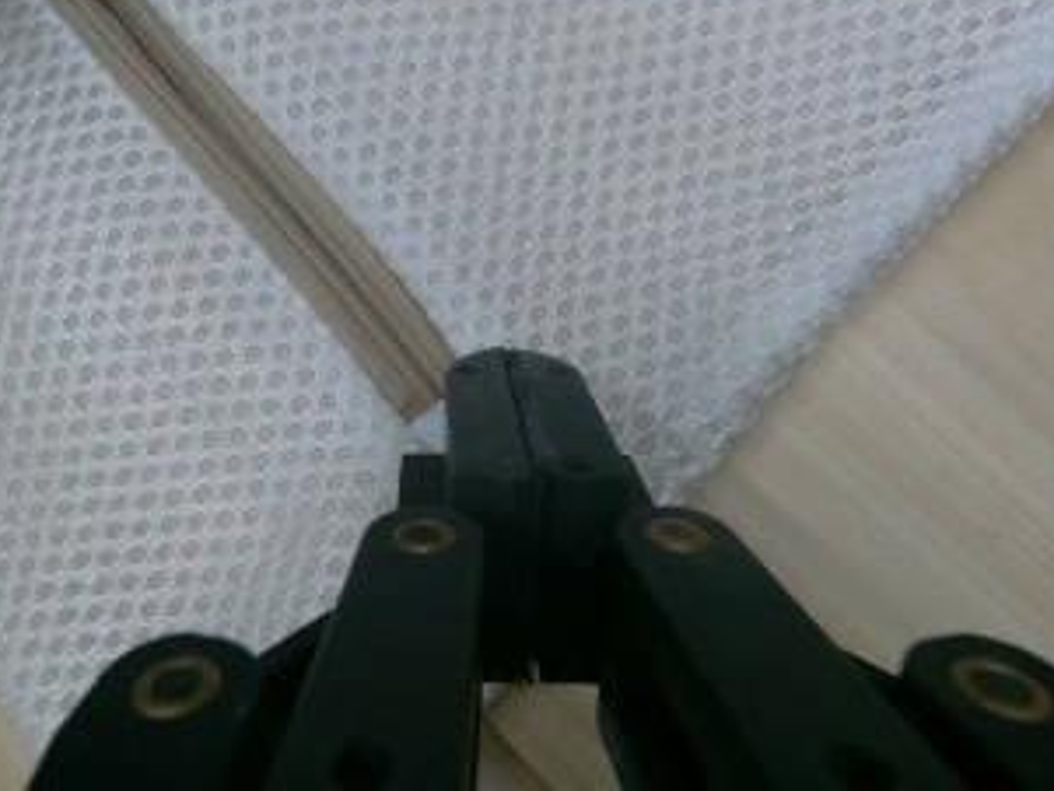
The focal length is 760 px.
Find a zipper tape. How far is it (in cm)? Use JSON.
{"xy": [411, 372], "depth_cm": 10.2}
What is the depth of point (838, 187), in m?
0.114
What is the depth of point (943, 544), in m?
0.106
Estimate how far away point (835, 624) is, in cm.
10.5
